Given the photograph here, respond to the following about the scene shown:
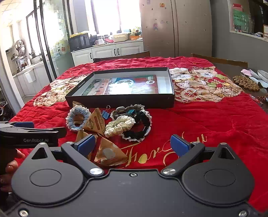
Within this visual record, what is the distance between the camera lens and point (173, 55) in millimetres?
1416

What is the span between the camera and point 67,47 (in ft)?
6.599

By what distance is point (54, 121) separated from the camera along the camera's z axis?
0.313m

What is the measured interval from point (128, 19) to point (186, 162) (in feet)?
8.078

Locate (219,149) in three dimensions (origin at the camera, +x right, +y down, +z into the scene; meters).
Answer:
(0.061, 0.032, 0.069)

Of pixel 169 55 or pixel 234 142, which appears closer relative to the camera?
pixel 234 142

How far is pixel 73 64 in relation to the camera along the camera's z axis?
222.0cm

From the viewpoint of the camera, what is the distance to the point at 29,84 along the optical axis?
2.380m

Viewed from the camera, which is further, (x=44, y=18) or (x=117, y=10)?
(x=117, y=10)

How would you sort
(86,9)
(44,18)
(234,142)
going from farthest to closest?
(86,9) → (44,18) → (234,142)

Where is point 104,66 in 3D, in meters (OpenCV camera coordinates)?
(-0.164, -0.224, 0.684)

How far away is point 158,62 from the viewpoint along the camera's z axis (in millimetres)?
650

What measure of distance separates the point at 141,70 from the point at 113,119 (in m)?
0.269

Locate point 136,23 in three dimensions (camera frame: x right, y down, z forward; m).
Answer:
(0.066, -1.477, 1.905)

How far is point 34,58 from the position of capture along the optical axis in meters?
2.550

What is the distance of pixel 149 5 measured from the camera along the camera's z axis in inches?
44.03

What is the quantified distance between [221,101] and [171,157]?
0.800 ft

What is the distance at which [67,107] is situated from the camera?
362 millimetres

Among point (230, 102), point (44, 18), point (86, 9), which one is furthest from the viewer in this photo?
point (86, 9)

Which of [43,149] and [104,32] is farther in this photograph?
[104,32]

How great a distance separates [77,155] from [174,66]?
58.2 cm

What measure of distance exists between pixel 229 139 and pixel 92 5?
111.49 inches

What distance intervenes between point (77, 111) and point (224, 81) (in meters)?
0.510
